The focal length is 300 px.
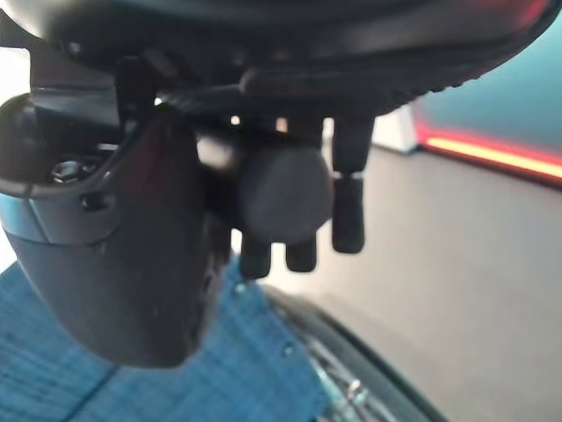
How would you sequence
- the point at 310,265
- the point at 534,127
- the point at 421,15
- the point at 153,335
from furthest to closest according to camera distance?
the point at 534,127, the point at 310,265, the point at 153,335, the point at 421,15

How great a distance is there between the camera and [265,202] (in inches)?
3.32

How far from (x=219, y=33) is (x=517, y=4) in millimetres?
46

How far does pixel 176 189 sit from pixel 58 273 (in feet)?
0.098

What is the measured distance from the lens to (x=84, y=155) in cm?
5.8

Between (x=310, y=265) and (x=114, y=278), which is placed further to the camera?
(x=310, y=265)

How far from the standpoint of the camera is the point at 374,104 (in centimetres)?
7.4

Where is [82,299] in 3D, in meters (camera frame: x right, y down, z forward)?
(-0.045, 0.020, 0.065)

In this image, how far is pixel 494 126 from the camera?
0.862 metres

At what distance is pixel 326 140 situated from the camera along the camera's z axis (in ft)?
0.396

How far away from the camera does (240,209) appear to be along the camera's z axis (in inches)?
3.26

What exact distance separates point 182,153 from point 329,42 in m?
0.039

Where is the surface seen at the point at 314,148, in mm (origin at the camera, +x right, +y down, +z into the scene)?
(10, -19, 90)

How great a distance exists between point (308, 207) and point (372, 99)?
34mm

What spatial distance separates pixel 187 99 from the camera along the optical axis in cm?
7.0

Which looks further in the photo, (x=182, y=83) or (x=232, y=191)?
(x=232, y=191)

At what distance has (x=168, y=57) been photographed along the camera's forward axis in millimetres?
55

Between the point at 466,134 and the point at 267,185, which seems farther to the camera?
the point at 466,134

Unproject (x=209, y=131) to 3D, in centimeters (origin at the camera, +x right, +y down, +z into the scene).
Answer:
(-2.3, -2.6, 9.6)

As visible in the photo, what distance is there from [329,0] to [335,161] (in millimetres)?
83

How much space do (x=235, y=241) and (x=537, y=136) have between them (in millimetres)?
960

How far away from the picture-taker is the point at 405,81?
0.057 m

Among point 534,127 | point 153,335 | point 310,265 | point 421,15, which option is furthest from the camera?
point 534,127
